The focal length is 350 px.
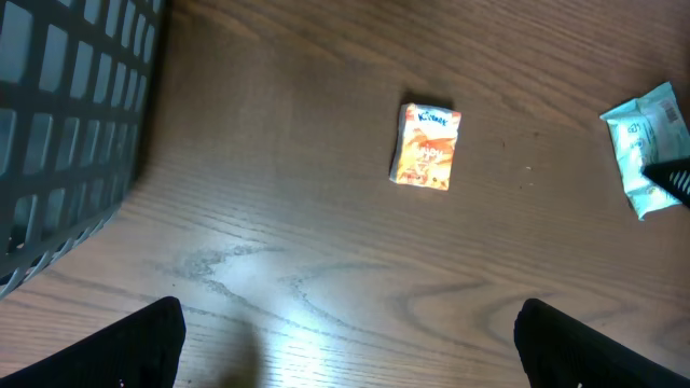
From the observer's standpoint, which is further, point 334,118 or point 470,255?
point 470,255

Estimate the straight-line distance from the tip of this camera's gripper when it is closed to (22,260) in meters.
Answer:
0.16

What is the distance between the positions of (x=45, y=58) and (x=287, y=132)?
0.634ft

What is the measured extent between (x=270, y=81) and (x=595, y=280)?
0.41 meters

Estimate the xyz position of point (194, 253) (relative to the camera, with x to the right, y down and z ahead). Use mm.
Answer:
(-141, 54, 321)

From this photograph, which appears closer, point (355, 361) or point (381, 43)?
point (381, 43)

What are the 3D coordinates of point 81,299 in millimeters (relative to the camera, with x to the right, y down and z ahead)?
(-238, 93, 309)

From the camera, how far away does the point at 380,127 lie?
334mm

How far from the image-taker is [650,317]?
41.4 cm

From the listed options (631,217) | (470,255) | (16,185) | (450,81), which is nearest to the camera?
(16,185)

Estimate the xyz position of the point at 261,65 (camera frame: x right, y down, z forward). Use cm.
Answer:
(-7.6, -11.5, 31.0)

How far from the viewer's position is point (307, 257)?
0.34 metres

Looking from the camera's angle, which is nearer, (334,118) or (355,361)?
(334,118)

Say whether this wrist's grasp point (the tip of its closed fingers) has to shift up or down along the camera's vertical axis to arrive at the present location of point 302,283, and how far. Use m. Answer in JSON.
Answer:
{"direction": "down", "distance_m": 0.053}

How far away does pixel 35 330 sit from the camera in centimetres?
30.6

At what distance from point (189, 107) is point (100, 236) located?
5.44 inches

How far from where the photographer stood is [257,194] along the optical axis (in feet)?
1.06

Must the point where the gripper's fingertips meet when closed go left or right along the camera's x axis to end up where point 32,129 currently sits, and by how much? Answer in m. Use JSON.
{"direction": "left", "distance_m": 0.128}

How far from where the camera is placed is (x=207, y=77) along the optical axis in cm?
30.4

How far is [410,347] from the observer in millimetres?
367

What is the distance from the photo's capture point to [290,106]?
0.32 metres

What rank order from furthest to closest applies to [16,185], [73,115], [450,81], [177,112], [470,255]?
1. [470,255]
2. [450,81]
3. [177,112]
4. [73,115]
5. [16,185]

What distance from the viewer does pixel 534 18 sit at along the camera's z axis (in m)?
0.34

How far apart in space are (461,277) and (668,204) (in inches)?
9.84

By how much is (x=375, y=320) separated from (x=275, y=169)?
0.18 m

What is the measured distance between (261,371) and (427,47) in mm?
353

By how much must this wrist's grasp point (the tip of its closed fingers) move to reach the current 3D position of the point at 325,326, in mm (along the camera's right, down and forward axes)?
(-21, 97, 254)
